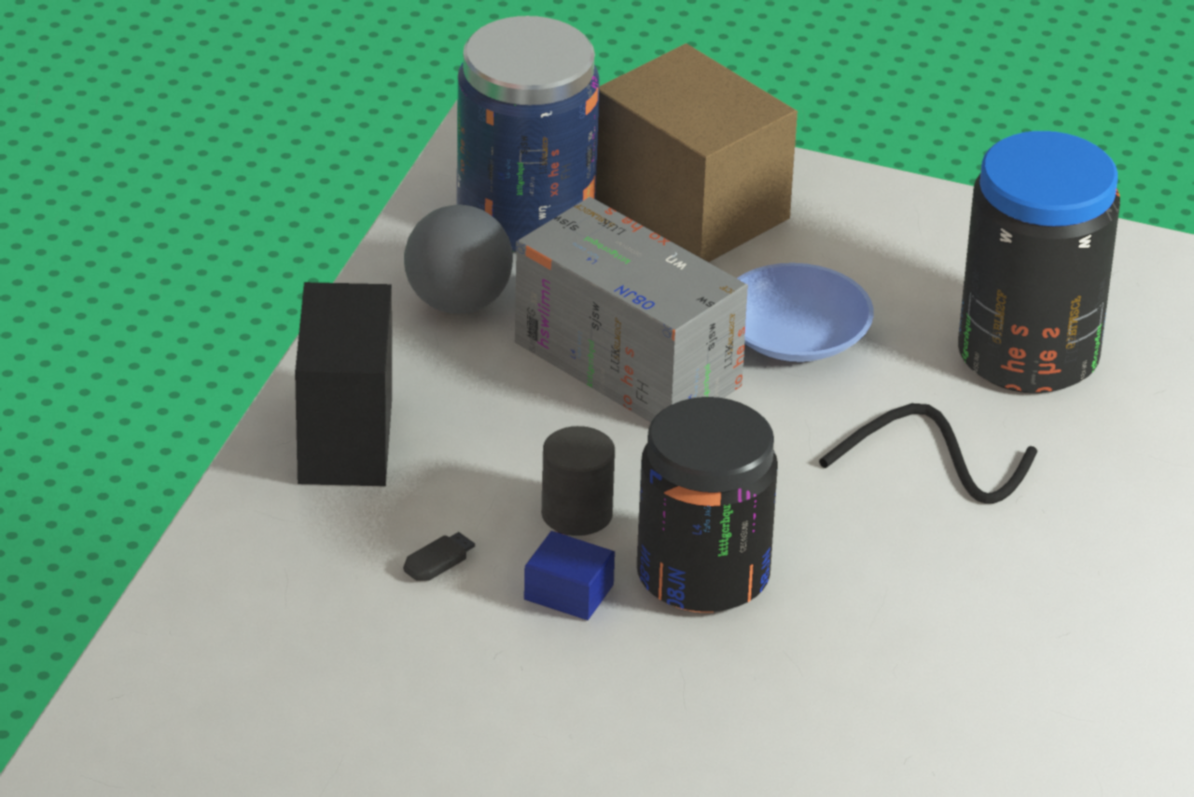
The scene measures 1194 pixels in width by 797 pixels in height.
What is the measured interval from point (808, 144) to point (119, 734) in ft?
6.787

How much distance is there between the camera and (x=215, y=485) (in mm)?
2417

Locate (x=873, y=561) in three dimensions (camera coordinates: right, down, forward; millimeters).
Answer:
(158, 93, 2380)

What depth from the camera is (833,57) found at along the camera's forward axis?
4342 millimetres

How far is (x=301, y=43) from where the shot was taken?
14.226ft

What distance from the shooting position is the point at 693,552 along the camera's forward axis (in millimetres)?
2307

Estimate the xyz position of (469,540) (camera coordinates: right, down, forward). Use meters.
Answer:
(-0.073, 0.081, 2.374)

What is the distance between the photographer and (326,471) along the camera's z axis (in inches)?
95.00

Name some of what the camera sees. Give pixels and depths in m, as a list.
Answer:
- bowl (804, 312): 2.557 m
- box (343, 384): 2.373 m

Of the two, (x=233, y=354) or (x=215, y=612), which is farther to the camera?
(x=233, y=354)

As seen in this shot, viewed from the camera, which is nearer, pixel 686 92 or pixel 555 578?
pixel 555 578

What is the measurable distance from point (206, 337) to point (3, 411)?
0.214 meters

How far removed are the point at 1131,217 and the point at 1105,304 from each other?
1659 millimetres

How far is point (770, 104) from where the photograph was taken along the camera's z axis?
2.592m

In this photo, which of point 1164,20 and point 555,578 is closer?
point 555,578

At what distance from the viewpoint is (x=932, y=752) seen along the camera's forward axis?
225.6cm

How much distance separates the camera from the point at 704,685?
229.3 centimetres

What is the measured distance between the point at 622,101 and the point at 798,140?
164.4 cm
